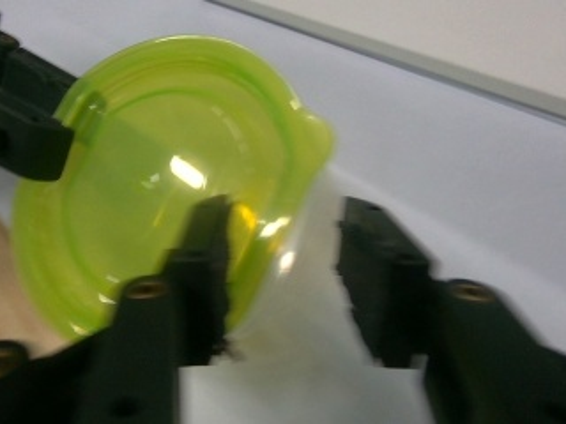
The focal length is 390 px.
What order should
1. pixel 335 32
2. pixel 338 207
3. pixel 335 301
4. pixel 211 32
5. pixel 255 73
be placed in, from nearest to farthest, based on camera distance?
1. pixel 255 73
2. pixel 335 301
3. pixel 338 207
4. pixel 335 32
5. pixel 211 32

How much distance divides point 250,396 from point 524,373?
111mm

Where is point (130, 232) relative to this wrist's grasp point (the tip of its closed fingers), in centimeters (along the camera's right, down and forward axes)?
(-5.2, 0.1, 1.8)

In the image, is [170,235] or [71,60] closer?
[170,235]

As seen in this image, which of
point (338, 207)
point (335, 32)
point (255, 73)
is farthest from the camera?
point (335, 32)

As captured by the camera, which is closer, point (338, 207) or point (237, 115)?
point (237, 115)

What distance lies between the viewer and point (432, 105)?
0.211 meters

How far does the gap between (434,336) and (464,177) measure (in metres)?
0.133

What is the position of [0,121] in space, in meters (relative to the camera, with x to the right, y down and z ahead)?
(-0.090, -0.029, 0.114)

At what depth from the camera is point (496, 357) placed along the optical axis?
5.7cm

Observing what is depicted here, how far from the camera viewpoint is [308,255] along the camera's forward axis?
0.172m

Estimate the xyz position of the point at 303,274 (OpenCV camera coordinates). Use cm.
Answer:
(0.8, 2.7, 16.8)

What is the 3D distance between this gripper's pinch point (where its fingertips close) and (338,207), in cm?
7.6

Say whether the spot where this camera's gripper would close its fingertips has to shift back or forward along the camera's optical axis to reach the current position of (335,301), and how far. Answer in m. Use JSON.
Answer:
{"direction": "forward", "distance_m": 0.047}

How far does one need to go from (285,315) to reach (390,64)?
6.34 inches

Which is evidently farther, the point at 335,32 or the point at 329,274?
the point at 335,32

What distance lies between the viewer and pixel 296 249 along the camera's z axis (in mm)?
174

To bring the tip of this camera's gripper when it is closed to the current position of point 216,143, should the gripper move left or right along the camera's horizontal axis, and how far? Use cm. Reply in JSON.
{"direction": "left", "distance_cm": 2.1}

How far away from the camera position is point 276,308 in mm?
161

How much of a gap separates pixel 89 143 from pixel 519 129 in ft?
0.635

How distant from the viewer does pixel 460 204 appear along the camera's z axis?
0.177 meters

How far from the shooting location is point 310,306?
0.160 meters

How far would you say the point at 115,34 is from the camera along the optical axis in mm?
292

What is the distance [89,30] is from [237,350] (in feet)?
0.949

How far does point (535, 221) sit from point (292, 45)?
173mm

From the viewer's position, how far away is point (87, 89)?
0.402 feet

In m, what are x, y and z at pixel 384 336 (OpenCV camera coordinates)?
(0.019, 0.024, 0.075)
